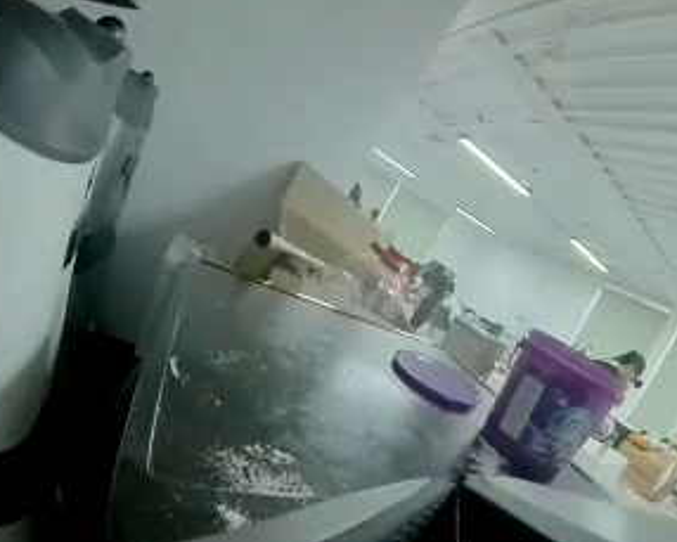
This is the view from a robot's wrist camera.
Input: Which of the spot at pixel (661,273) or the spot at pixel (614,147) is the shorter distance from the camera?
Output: The spot at pixel (614,147)
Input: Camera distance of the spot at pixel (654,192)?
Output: About 2.38 meters
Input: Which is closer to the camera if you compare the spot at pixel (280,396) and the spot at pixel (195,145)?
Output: The spot at pixel (280,396)
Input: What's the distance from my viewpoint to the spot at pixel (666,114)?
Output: About 1.56 meters
